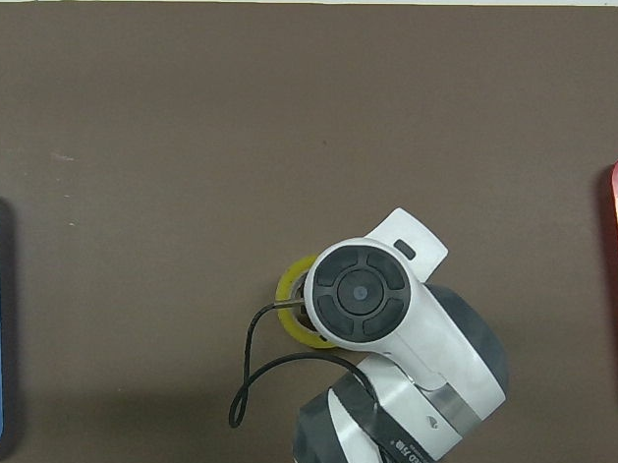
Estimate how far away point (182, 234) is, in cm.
86.7
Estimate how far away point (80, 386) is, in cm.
84.4
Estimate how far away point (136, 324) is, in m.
0.85
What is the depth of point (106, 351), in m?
0.85
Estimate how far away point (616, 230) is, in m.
0.85
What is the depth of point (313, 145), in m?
0.88
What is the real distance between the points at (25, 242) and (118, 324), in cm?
16.0
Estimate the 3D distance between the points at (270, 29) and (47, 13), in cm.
29.6
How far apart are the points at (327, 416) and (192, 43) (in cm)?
59.7
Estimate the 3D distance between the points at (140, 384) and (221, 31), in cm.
47.1
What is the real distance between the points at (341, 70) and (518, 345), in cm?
42.4
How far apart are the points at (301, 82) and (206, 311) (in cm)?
32.4
